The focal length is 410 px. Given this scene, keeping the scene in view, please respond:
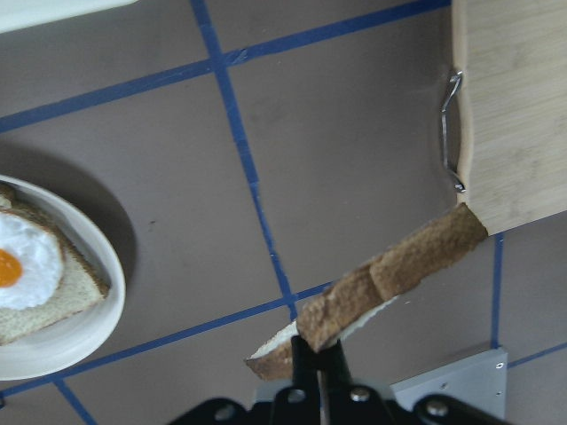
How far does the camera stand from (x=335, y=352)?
141 millimetres

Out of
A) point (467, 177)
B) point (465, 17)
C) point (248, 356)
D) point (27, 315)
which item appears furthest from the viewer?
point (248, 356)

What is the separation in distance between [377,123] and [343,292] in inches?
9.27

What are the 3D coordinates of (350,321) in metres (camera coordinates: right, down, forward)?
(0.023, 0.038, 0.145)

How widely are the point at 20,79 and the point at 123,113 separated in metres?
0.068

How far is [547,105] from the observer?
361mm

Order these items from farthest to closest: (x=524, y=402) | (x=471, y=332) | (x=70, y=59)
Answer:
(x=524, y=402) → (x=471, y=332) → (x=70, y=59)

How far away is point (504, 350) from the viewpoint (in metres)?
0.533

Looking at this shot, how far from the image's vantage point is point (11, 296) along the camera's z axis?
324 mm

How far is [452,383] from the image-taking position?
53.4cm

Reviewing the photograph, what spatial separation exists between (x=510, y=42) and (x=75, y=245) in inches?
15.30

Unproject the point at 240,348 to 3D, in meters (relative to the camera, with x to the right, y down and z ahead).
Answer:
(-0.046, 0.144, 0.438)

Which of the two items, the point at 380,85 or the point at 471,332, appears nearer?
the point at 380,85

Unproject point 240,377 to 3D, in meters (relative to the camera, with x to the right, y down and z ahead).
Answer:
(-0.048, 0.183, 0.459)

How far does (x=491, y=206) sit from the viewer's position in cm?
40.1

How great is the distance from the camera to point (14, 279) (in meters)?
0.315

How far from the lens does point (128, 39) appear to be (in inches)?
11.16

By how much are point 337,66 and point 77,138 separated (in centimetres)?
20.4

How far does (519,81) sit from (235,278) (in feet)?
0.995

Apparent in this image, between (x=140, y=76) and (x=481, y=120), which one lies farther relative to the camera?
(x=481, y=120)

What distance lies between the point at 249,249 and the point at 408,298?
0.194 metres

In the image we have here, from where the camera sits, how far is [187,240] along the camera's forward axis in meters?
0.366

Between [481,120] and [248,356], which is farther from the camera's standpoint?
[248,356]
